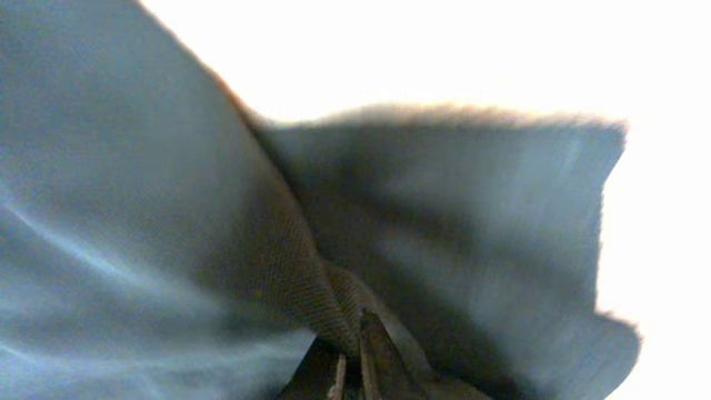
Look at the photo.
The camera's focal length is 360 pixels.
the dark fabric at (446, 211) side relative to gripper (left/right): right
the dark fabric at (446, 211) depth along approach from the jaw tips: 4.0 cm
